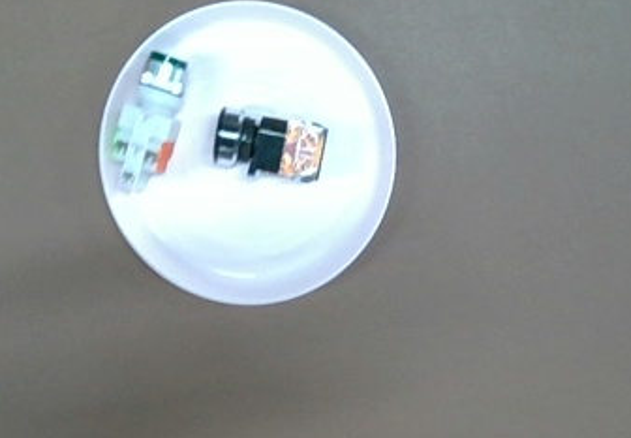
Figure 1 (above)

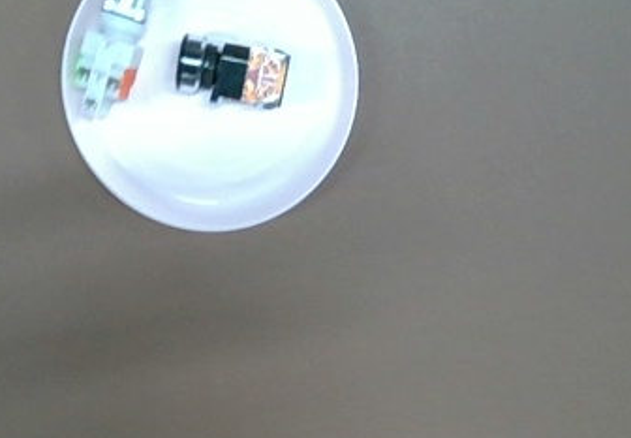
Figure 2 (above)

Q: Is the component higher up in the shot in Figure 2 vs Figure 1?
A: Yes.
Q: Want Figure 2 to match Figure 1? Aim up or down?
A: Up.
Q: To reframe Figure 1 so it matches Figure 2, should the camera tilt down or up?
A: Down.
